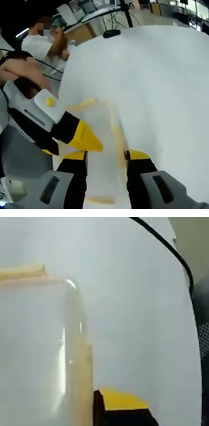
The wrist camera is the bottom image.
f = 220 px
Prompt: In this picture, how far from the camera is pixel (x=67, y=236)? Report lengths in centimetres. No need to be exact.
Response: 25

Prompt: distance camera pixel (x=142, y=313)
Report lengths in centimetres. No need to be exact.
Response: 21

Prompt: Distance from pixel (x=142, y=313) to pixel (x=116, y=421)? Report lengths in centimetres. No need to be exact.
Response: 14

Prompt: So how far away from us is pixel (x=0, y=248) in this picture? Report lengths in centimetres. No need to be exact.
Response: 23

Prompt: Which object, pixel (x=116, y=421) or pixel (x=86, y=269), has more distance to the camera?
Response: pixel (x=86, y=269)

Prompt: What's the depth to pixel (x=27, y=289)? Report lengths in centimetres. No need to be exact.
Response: 22

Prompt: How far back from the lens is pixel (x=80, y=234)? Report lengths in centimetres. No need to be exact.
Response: 25

